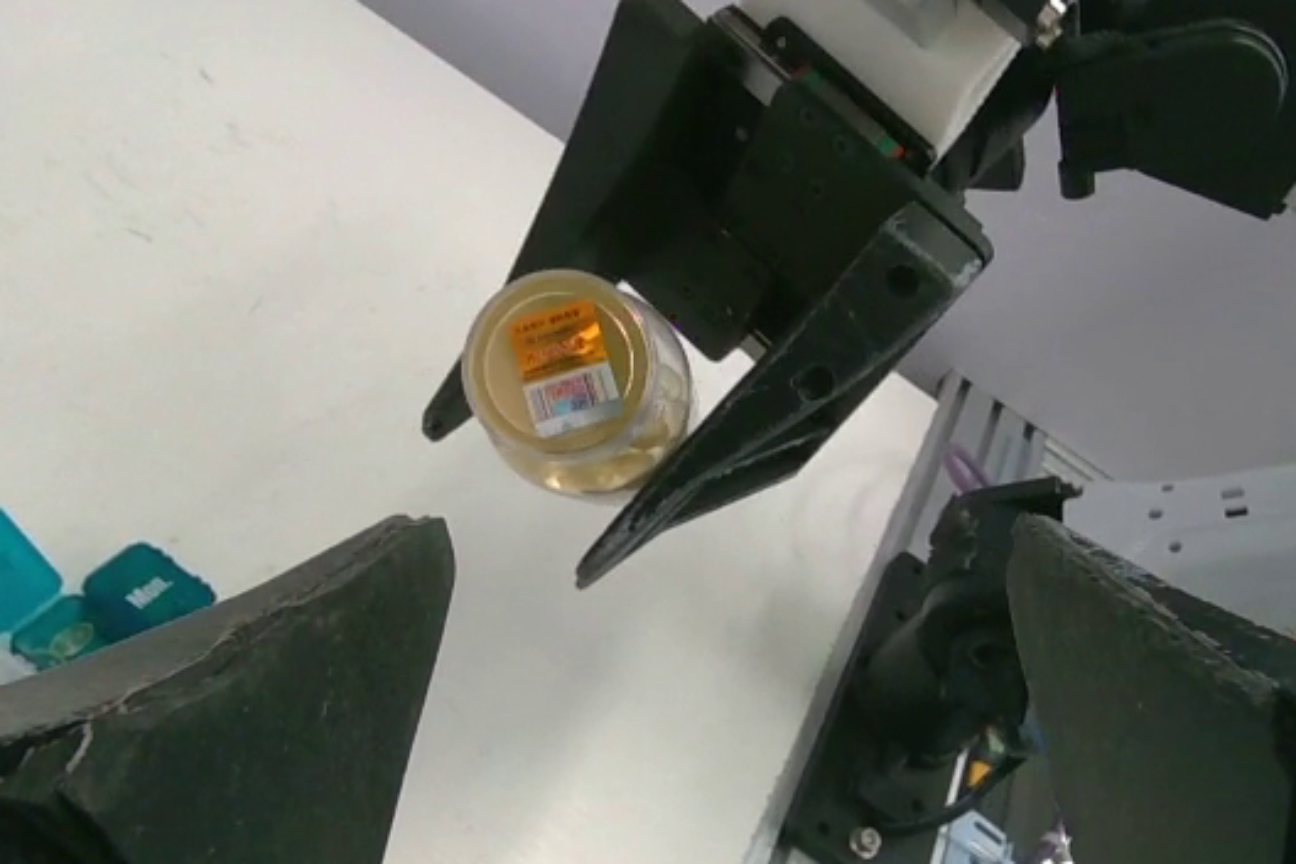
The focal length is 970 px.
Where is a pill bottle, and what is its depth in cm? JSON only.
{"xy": [578, 371], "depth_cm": 19.5}
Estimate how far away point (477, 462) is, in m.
0.483
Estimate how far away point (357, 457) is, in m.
0.455
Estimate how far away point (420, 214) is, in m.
0.583
